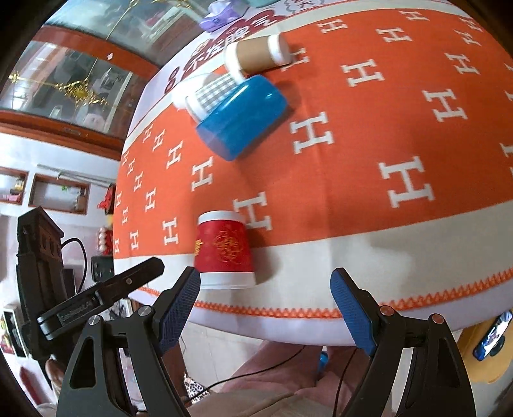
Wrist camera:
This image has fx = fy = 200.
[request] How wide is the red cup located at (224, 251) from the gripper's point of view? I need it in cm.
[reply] 6 centimetres
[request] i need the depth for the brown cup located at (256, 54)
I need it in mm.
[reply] Somewhere near 212 millimetres.
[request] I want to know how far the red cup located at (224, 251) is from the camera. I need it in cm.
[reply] 19 centimetres from the camera.
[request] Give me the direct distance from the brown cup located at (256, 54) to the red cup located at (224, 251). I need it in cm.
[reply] 28 centimetres or so.
